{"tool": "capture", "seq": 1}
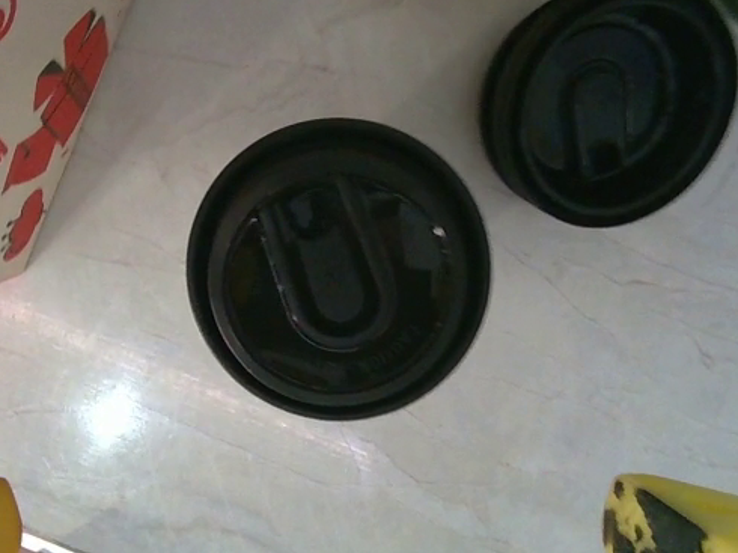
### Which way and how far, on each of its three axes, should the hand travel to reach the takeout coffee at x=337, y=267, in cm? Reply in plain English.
For the jaws to reach the takeout coffee at x=337, y=267, they need to travel 0.8 cm to the right, 0.6 cm up and 7.7 cm forward.

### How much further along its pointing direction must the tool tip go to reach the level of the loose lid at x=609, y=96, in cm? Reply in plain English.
Counting only the direction the gripper points, the loose lid at x=609, y=96 is ahead of the jaw tips by 17.8 cm.

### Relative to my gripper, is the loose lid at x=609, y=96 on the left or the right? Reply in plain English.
With respect to the fingers, the loose lid at x=609, y=96 is located on the right.

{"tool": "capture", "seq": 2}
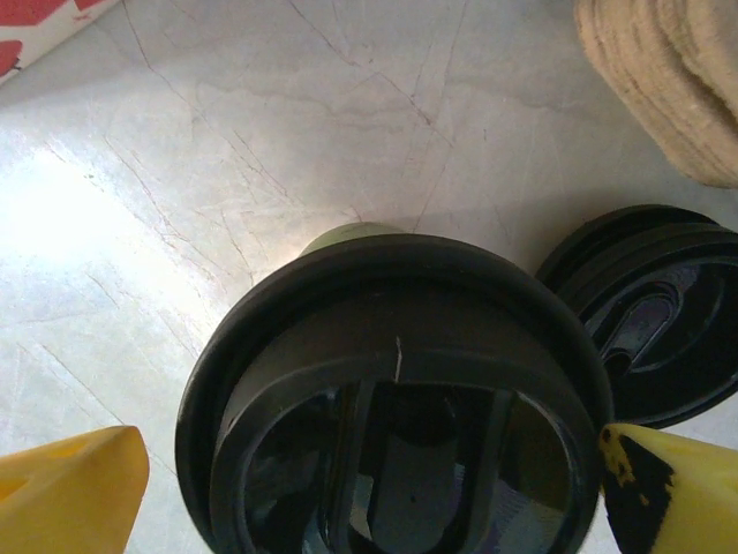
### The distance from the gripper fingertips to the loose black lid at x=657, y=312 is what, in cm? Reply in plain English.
Measured at the fingertips, my distance to the loose black lid at x=657, y=312 is 14.4 cm.

